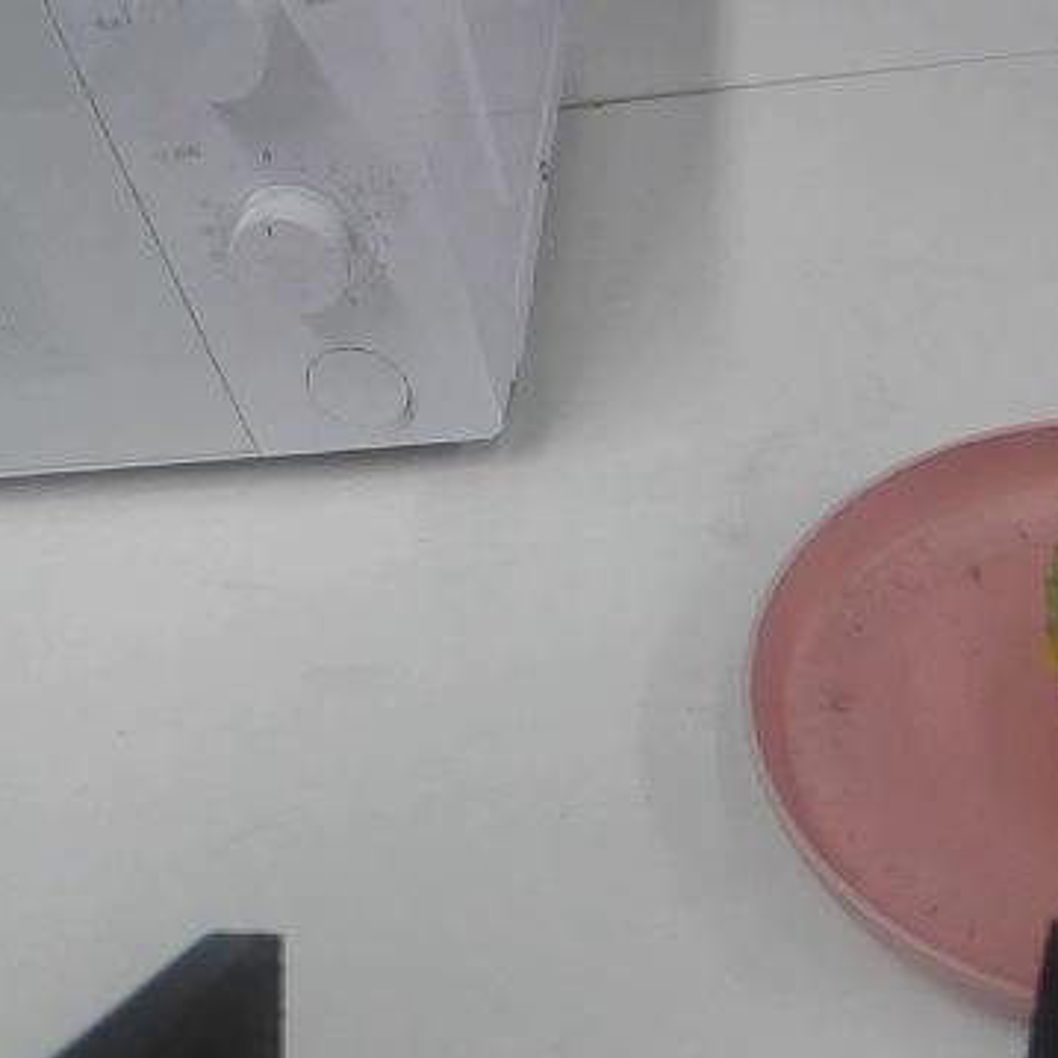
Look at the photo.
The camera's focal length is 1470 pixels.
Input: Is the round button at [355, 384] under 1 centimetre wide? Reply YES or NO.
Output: NO
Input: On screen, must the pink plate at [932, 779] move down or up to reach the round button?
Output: up
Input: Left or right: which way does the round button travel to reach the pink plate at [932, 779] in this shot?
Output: right
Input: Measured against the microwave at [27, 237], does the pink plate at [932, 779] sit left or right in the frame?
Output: right
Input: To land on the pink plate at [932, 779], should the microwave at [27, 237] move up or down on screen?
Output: down
